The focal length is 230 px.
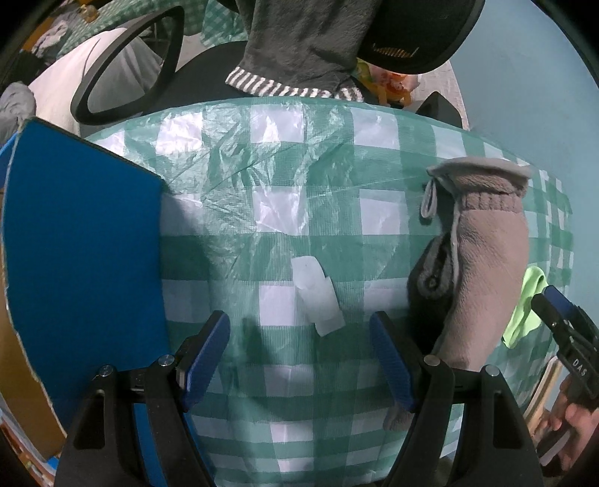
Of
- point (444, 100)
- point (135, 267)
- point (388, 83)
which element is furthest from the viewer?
point (388, 83)

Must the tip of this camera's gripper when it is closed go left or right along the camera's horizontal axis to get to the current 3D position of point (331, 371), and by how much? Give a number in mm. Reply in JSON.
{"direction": "right", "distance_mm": 24}

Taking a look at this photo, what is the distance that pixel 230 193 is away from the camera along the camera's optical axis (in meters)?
0.136

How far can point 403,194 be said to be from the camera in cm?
14.4

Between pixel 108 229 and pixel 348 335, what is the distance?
156mm

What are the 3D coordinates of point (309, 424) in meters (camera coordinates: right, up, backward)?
(0.009, -0.142, -0.151)

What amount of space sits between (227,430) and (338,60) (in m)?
0.519

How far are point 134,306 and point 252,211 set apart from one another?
90mm

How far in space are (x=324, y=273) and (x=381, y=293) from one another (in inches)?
1.70

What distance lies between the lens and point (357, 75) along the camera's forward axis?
0.528m

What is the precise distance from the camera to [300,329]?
14.5cm

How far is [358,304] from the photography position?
146 mm

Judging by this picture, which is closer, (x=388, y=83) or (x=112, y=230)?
(x=112, y=230)

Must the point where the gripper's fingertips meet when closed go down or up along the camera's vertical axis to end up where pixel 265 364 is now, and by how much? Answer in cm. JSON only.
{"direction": "down", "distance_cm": 4.3}

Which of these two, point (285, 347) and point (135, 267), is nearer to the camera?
point (135, 267)

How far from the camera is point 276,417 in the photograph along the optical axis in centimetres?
14.8

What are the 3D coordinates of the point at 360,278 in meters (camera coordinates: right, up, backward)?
(0.041, -0.017, -0.145)

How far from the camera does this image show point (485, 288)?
3.28 inches

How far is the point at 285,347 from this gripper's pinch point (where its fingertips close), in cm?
3.3

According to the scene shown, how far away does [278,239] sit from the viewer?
0.140 m

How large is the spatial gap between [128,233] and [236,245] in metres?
0.066

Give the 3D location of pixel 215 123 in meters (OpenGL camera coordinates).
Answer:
(-0.056, 0.088, -0.131)

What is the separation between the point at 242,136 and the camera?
133 mm

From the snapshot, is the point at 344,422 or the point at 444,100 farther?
the point at 444,100

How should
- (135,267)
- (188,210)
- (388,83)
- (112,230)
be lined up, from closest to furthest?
(112,230), (135,267), (188,210), (388,83)

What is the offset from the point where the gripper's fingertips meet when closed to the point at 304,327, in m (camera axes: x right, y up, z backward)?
(0.004, -0.015, -0.014)

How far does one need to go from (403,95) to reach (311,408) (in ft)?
2.550
